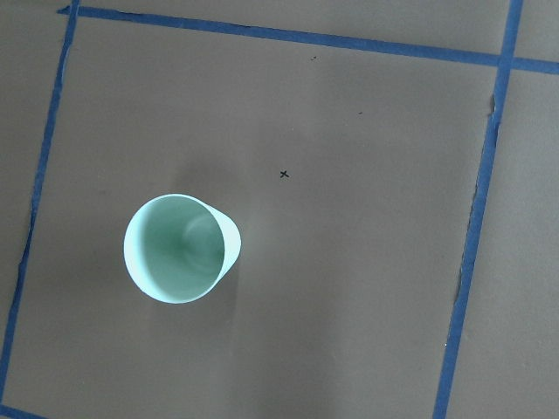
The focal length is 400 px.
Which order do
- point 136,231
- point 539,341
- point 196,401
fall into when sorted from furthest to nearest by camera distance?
point 196,401, point 539,341, point 136,231

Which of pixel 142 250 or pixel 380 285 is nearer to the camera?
pixel 142 250

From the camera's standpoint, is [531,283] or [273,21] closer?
[531,283]

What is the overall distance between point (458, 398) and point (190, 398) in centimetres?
23.0

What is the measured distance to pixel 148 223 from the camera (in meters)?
0.305

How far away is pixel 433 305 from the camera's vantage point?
337 millimetres

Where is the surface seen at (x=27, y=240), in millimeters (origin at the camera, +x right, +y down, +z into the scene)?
(-246, 31, 391)

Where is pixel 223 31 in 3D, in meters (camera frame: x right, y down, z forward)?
(-0.053, -0.162, 0.370)

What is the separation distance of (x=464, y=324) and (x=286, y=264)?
156mm

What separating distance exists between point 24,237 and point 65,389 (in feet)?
0.494

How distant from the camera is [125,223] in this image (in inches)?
14.88

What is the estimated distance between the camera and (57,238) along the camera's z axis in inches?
15.24

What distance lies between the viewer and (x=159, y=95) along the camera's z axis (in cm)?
37.7

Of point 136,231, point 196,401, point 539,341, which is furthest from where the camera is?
point 196,401

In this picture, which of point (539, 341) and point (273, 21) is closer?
point (539, 341)

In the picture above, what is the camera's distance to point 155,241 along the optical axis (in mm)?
324

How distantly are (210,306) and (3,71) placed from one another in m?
0.314

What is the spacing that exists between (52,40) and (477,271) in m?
0.447

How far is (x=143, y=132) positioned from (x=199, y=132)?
0.054 m

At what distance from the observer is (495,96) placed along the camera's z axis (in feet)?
1.100

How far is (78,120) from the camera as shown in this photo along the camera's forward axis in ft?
1.274

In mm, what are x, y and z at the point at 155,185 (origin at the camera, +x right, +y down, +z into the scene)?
(-117, -21, 375)

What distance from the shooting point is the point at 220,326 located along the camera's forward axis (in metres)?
0.362
